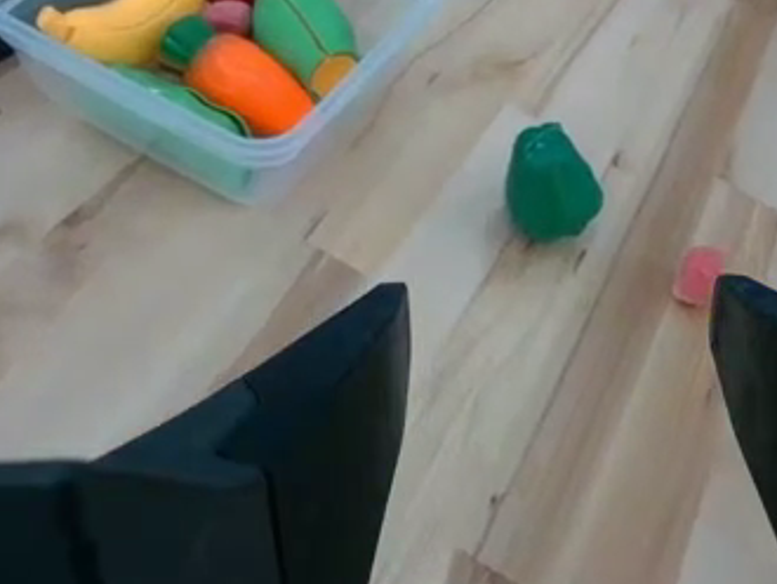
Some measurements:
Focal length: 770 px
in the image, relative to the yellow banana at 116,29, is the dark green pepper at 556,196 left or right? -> right
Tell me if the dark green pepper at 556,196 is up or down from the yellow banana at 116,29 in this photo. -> down
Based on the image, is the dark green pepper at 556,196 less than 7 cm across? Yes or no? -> yes
